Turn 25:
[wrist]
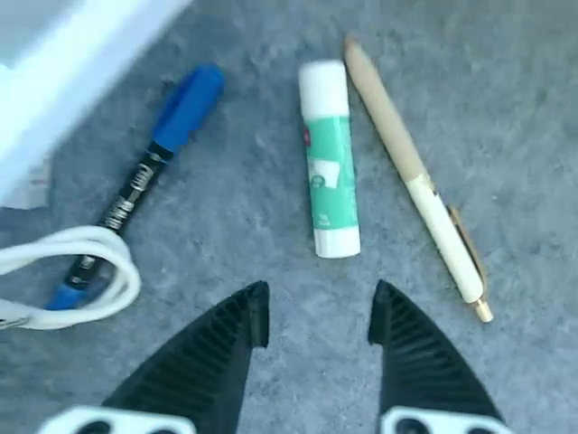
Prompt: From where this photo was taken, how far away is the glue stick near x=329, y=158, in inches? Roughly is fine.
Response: 7

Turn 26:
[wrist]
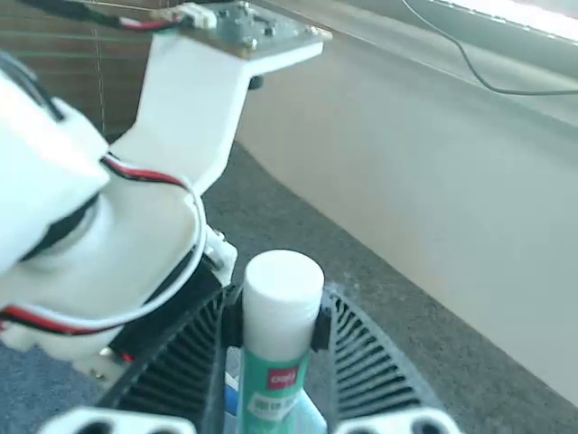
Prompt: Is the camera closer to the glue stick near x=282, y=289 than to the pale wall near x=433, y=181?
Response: Yes.

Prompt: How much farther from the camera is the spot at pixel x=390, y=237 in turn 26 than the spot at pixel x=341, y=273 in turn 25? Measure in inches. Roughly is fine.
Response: 13

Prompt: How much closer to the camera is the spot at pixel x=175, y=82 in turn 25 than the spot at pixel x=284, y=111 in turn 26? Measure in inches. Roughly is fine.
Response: 16

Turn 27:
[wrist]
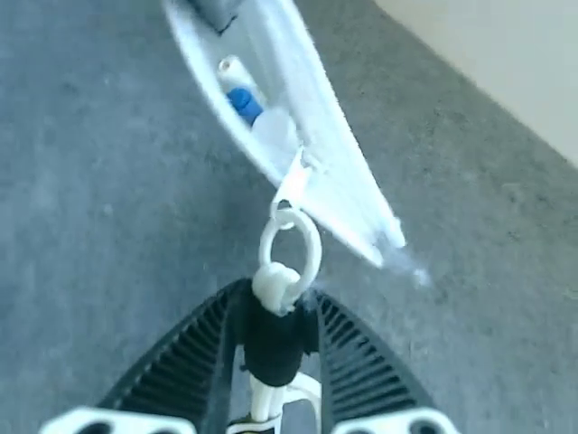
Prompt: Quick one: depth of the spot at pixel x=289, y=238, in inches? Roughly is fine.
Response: 12

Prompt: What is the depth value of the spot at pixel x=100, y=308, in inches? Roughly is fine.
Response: 10

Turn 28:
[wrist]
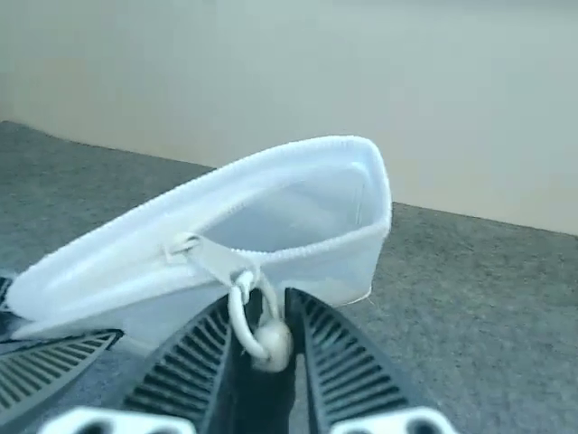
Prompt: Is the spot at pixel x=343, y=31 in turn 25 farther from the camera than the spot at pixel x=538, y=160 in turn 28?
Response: No.

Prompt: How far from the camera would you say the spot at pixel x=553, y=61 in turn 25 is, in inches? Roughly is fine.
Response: 7

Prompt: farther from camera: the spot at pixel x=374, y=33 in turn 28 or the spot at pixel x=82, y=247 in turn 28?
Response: spot at pixel x=374, y=33 in turn 28

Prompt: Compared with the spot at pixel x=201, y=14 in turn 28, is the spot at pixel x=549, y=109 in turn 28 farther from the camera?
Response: No.

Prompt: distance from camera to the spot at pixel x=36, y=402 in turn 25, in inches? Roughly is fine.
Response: 8

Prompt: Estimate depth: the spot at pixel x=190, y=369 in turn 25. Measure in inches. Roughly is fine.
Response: 4

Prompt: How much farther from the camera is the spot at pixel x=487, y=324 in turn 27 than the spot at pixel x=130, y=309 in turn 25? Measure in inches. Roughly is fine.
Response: 4

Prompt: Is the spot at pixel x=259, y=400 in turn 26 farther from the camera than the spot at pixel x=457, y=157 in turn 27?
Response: No.

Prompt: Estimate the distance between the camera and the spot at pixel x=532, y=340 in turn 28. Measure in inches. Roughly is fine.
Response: 12

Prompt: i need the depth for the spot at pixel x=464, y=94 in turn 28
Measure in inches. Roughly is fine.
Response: 15

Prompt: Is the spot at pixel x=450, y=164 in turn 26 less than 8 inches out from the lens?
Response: No.

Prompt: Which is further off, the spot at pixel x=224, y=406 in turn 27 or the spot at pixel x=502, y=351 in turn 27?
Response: spot at pixel x=502, y=351 in turn 27

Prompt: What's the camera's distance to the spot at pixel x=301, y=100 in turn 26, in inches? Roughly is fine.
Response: 22

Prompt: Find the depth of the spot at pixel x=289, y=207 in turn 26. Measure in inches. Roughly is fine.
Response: 23

